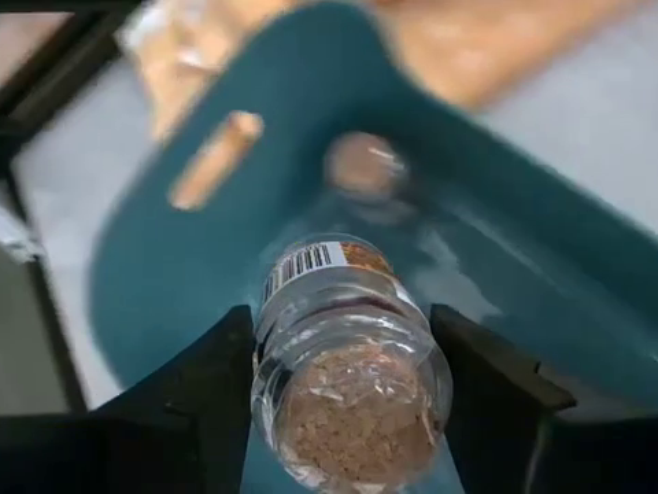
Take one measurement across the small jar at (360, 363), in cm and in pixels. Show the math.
True size ≈ 3.5 cm
Edges: (255, 363), (446, 363)
Size in pixels = 446 − 255 = 191 px
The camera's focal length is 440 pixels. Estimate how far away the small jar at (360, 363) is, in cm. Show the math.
Depth = focal length × true size / size in pixels = 440 × 3.5 / 191 = 8.1 cm
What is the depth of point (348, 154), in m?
0.279
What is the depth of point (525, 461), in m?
0.063
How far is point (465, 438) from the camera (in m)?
0.081
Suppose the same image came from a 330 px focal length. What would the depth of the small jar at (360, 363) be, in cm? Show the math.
Depth = focal length × true size / size in pixels = 330 × 3.5 / 191 = 6.0 cm
